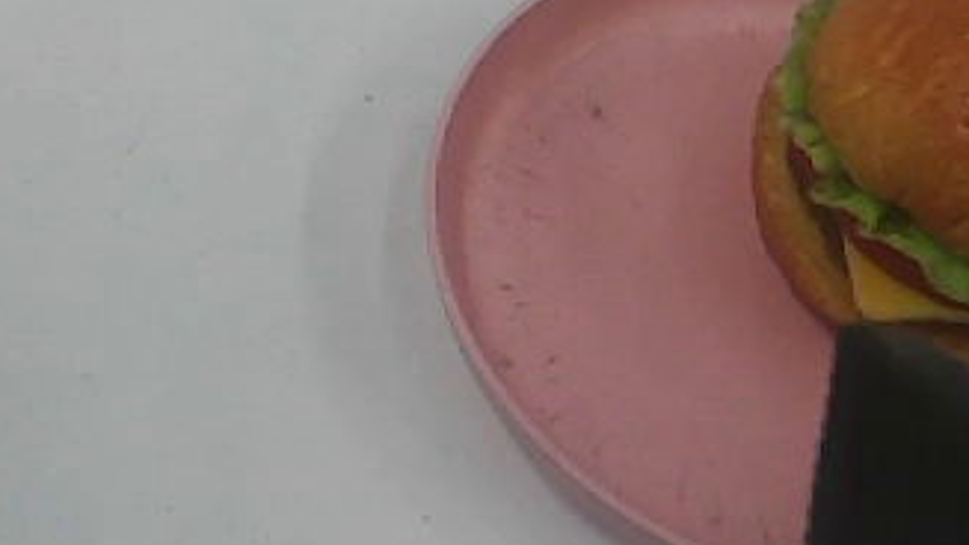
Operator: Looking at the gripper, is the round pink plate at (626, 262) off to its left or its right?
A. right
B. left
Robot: A
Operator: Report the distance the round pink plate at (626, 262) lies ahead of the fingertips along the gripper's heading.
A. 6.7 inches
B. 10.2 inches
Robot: B
